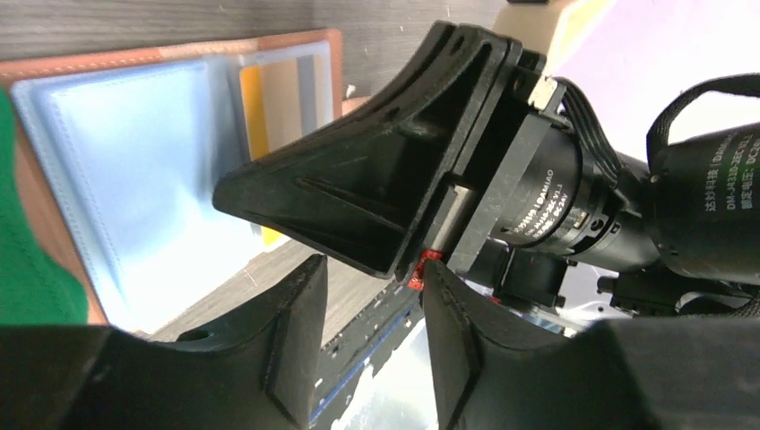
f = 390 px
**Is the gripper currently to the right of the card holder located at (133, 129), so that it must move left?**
yep

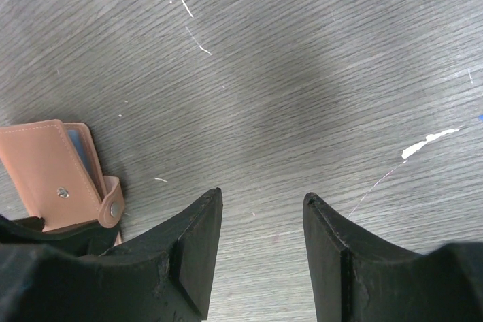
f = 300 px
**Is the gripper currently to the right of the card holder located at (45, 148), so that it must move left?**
yep

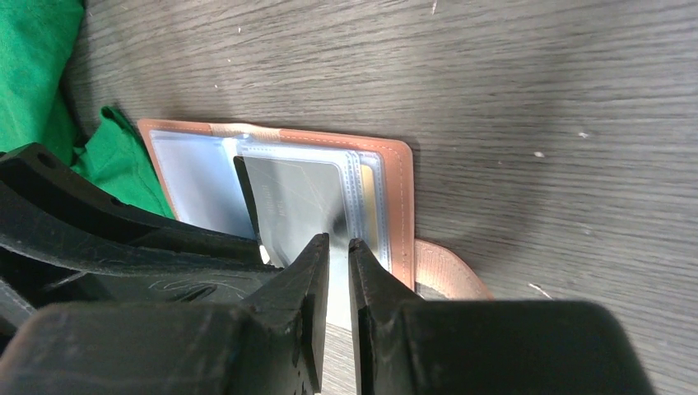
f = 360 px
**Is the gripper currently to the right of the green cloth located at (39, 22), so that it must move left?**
yep

